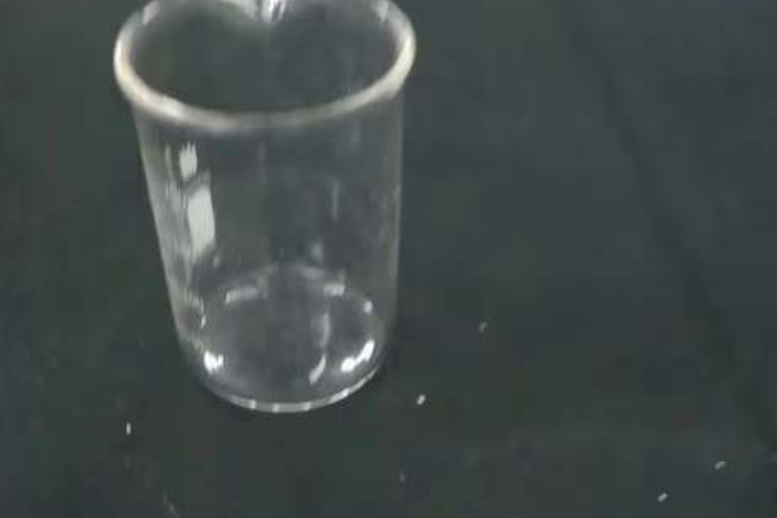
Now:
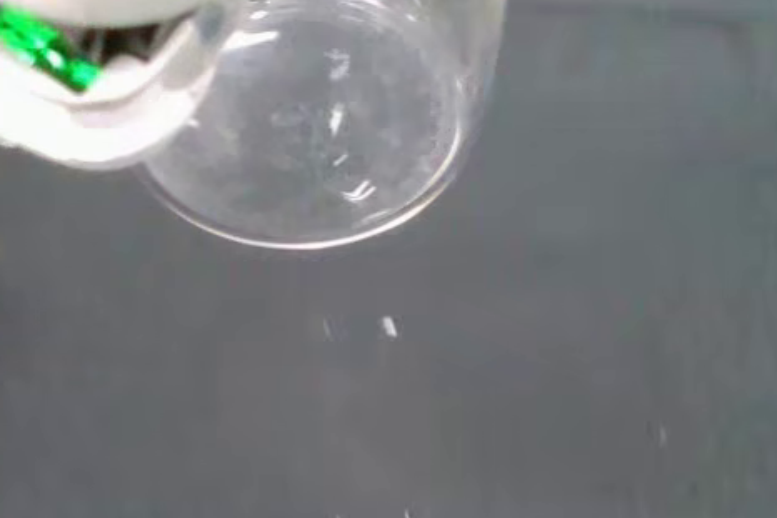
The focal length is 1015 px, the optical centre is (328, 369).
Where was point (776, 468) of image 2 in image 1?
[539, 171]
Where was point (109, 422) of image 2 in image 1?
[58, 208]
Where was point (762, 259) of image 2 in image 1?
[535, 35]
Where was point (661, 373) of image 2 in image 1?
[459, 123]
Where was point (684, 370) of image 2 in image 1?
[476, 118]
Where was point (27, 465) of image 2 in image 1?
[5, 242]
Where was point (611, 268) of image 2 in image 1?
[422, 58]
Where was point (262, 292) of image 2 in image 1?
hidden
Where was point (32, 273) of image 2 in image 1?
out of view
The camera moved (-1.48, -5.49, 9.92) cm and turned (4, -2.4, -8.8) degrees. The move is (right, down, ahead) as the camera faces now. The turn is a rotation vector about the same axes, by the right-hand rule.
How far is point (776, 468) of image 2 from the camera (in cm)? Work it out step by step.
Match in image 1: (539, 171)
Lens distortion: small
Corrected for the turn = (539, 171) rotated by (-4, 2.4, 8.8) degrees = (604, 279)
Parallax in y = 279 - 468 = -189 px
Pixels from centre = 279 - 369 = -90 px
Depth = (focal length · move down - pixels from centre · move ahead) / parallax = (1015 · (-5.49) - (-90) · 9.92) / (-189) = (-5572.35 - (-892.8)) / (-189) = -4679.55 / (-189) = 24.8 cm
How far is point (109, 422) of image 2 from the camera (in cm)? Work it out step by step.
Match in image 1: (58, 208)
Lens distortion: small
Corrected for the turn = (58, 208) rotated by (-4, 2.4, 8.8) degrees = (127, 246)
Parallax in y = 246 - 422 = -176 px
Pixels from centre = 246 - 369 = -123 px
Depth = (focal length · move down - pixels from centre · move ahead) / parallax = (1015 · (-5.49) - (-123) · 9.92) / (-176) = (-5572.35 - (-1220.16)) / (-176) = -4352.19 / (-176) = 24.7 cm
